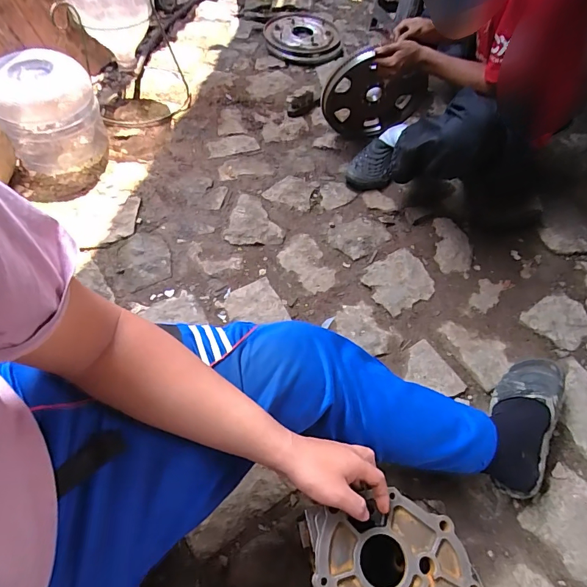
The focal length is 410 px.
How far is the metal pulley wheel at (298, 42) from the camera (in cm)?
166.5
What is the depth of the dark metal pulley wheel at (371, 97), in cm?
125.4
